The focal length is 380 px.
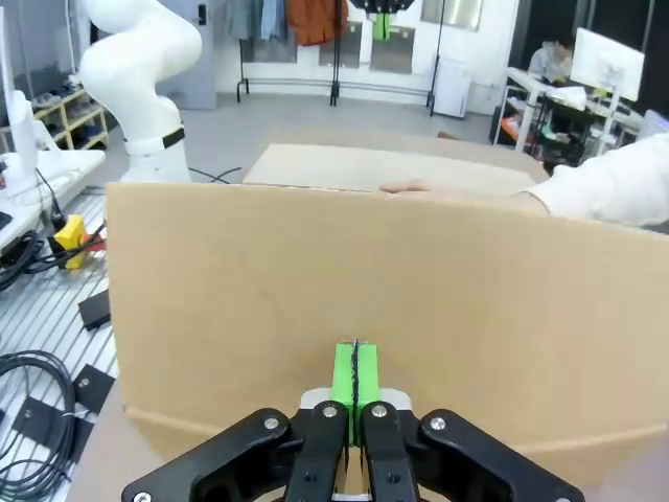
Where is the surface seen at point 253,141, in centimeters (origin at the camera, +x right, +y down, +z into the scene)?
(-64.6, -92.7, 284.8)

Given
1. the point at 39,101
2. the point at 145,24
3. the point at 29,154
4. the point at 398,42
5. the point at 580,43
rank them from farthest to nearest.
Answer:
1. the point at 398,42
2. the point at 580,43
3. the point at 39,101
4. the point at 29,154
5. the point at 145,24

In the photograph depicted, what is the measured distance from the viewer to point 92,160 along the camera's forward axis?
0.843m

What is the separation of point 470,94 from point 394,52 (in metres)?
0.954

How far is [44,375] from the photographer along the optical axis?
429 mm

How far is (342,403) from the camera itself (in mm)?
110

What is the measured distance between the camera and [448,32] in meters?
3.309

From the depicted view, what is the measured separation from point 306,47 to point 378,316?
13.328 feet

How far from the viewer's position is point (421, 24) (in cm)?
330.6

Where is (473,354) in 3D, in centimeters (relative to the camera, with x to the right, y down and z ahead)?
(6.4, 4.4, 16.4)

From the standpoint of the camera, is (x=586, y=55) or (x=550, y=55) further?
(x=550, y=55)

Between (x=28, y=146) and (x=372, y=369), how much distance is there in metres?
0.908

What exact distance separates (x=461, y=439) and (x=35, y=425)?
1.786 feet

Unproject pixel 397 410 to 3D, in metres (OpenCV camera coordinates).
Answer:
(0.019, 0.045, 0.106)

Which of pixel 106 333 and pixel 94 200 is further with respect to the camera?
pixel 94 200

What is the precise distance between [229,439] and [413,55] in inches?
163.78

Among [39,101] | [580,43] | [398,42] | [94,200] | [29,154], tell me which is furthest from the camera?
[398,42]

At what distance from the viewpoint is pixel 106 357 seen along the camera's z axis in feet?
1.578

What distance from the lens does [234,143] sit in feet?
9.209

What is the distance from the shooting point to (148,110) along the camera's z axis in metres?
0.541

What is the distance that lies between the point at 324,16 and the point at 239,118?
1.319 meters

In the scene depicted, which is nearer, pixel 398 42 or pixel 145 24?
pixel 145 24

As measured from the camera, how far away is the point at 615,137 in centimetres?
239.0
